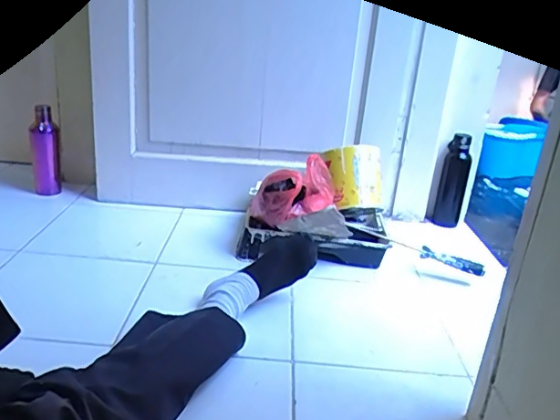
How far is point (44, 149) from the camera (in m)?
1.361
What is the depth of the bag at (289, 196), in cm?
115.1
